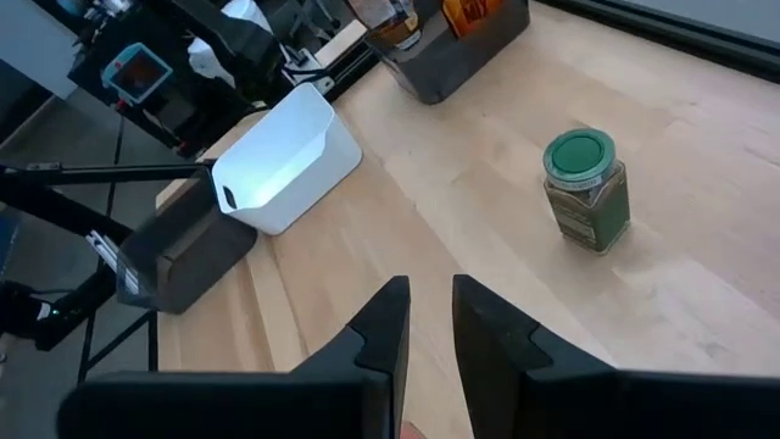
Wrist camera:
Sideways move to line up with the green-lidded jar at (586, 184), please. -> 11.5 centimetres to the right
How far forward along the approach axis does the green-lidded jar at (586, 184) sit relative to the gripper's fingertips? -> ~15.1 centimetres
